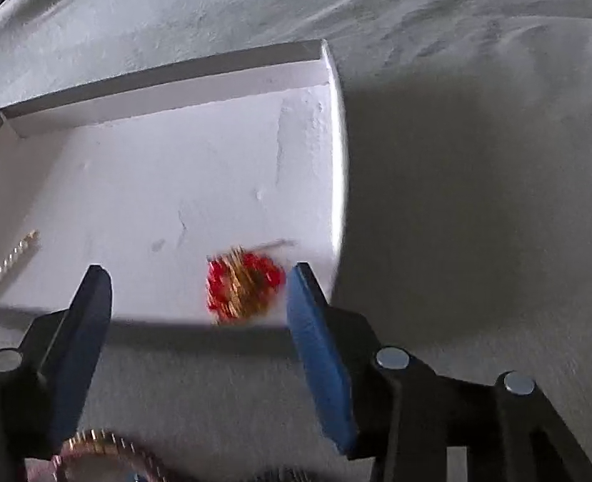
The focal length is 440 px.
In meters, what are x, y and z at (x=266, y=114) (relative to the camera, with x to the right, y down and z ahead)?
(-0.018, -0.082, 0.278)

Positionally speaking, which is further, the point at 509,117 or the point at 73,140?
the point at 73,140

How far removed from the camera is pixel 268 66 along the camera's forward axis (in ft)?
0.899

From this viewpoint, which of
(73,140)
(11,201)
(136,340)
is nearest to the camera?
(136,340)

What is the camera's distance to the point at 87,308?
92mm

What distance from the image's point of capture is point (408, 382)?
7.9 cm

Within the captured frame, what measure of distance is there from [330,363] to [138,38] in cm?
43.6

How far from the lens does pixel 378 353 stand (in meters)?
0.085

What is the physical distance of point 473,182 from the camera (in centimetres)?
22.0

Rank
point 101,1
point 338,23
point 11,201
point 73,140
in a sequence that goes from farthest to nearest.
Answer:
point 101,1
point 338,23
point 73,140
point 11,201

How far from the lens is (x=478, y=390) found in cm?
8.3

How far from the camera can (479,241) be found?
199mm

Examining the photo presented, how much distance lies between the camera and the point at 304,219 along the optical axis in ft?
0.733

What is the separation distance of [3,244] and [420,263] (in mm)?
263

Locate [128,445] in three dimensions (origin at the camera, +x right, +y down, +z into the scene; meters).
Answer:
(-0.064, 0.089, 0.162)

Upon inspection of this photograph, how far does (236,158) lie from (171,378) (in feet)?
0.448

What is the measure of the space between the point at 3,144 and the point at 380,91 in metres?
0.317

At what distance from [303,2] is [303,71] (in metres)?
0.157

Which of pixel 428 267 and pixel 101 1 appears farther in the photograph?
pixel 101 1

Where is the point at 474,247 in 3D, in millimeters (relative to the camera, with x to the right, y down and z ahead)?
(85, 6, 197)

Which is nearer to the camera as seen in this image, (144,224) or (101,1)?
(144,224)

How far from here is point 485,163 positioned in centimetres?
22.5

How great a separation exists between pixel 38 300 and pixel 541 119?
0.319 meters
